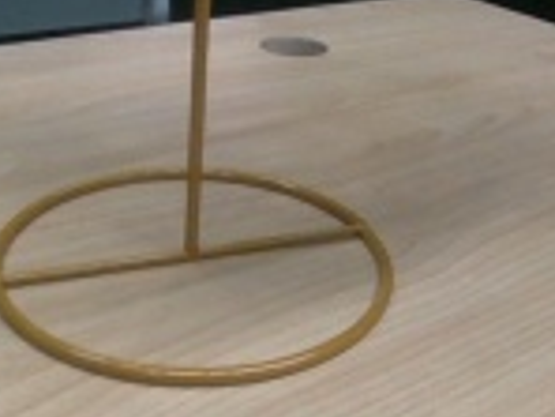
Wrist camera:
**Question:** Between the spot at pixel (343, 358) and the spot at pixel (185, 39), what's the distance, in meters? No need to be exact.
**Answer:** 0.39 meters.

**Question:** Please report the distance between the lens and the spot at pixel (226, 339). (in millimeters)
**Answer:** 285 millimeters.

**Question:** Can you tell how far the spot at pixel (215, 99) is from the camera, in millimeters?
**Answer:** 505 millimeters.

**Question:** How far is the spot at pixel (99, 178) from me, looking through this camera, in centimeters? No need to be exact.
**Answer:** 38 centimeters.

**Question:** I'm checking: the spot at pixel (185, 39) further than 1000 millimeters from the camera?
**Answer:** No.

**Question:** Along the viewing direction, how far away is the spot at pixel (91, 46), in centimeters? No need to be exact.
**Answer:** 58 centimeters.

